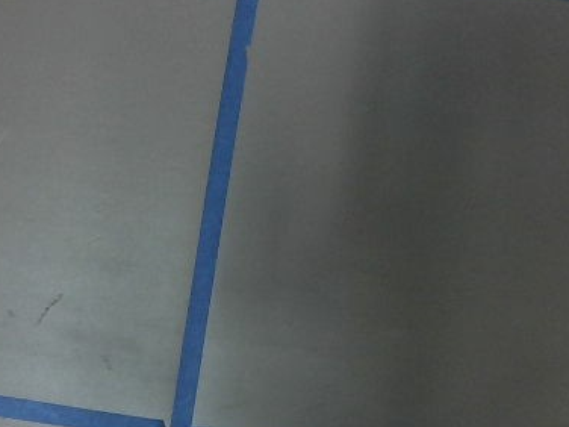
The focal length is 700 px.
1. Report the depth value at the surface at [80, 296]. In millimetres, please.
Roughly 330 millimetres.
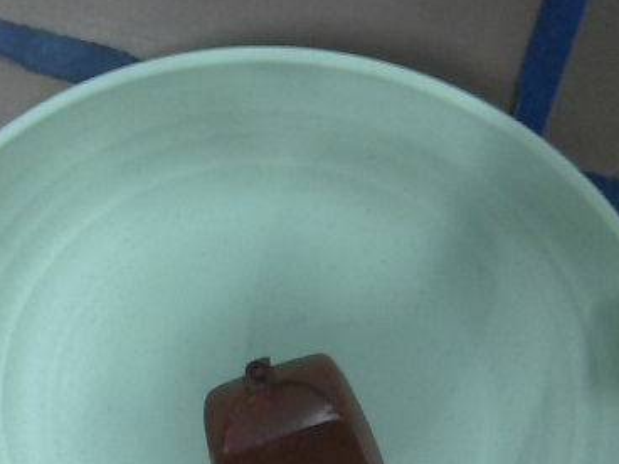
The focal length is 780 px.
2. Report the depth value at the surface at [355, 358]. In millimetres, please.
Roughly 198 millimetres.
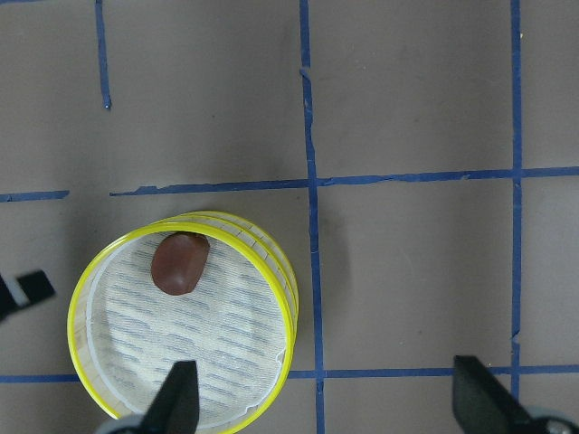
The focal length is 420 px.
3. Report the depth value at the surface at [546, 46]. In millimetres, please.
Roughly 469 millimetres.
